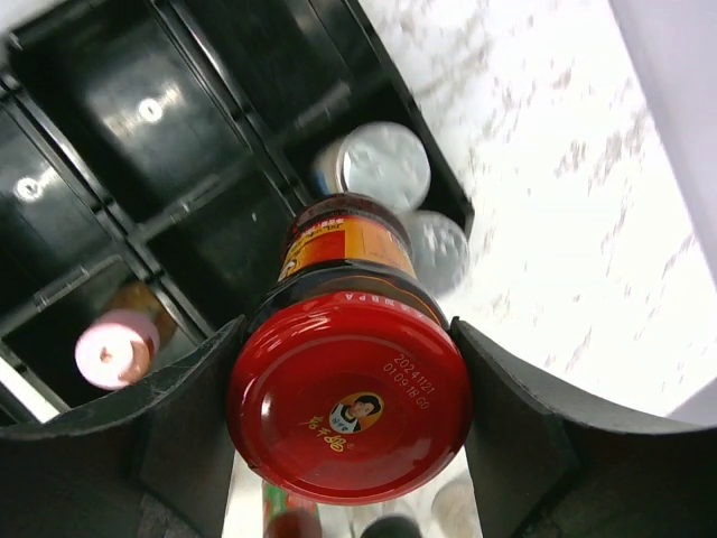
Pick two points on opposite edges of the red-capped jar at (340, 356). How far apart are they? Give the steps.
Real size ≈ 6.3 cm
Endpoints: (227, 409), (440, 311)
Size in pixels = √((440 - 227)² + (409 - 311)²) = 234 px
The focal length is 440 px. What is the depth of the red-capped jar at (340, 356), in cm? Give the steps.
Distance from the camera = focal length × real size / size in pixels = 440 × 6.3 / 234 = 11.8 cm
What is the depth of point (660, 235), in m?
0.520
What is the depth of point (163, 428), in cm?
7.6
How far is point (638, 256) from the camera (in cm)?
51.8
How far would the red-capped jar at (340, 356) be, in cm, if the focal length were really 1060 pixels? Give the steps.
Distance from the camera = focal length × real size / size in pixels = 1060 × 6.3 / 234 = 28.5 cm
